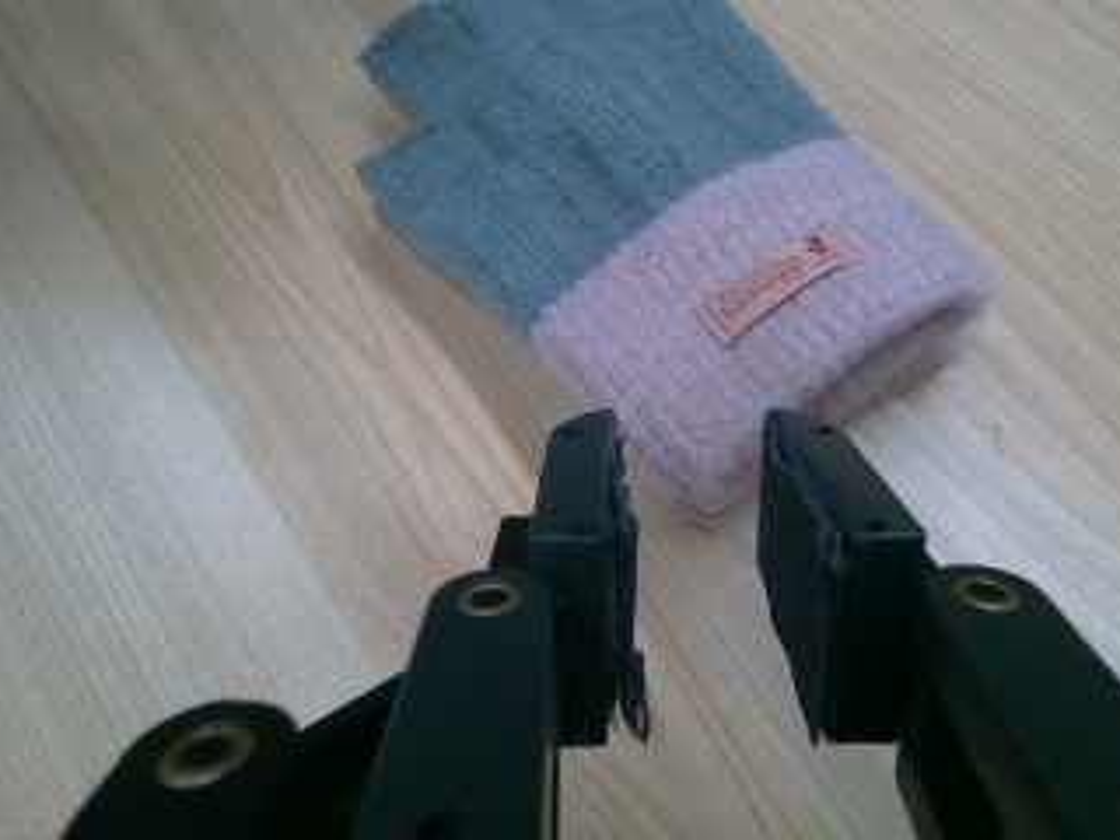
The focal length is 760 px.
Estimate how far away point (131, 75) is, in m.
0.211
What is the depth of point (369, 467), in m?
0.171
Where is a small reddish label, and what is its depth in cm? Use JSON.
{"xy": [820, 253], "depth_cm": 14.4}
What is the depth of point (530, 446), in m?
0.172
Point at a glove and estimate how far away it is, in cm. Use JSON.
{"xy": [624, 183], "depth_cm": 16.2}
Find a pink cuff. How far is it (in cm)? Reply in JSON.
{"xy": [859, 334], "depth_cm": 13.6}
